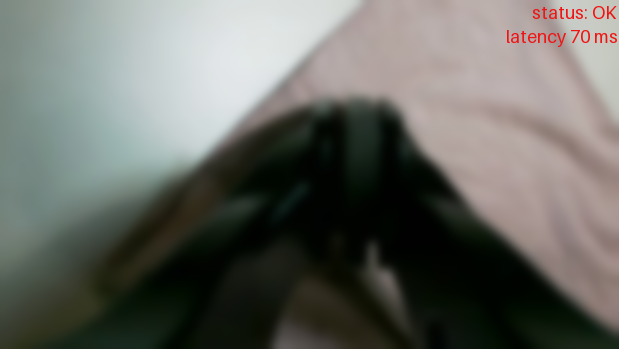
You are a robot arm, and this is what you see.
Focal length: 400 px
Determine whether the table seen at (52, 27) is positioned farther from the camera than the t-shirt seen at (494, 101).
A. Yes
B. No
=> B
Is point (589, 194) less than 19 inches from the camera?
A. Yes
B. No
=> A
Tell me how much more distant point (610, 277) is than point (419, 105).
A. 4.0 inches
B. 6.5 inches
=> A
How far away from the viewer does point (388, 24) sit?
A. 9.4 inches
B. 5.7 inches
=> A
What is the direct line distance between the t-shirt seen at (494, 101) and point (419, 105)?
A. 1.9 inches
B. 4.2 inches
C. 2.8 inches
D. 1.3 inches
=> C
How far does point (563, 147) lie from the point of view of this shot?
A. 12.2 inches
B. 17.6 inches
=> A
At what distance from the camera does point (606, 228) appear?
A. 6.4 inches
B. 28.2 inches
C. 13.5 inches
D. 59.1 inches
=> C
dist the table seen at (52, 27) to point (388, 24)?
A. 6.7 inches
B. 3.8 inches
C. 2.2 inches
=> A
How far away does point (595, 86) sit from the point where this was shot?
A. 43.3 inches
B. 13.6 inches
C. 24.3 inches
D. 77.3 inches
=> B
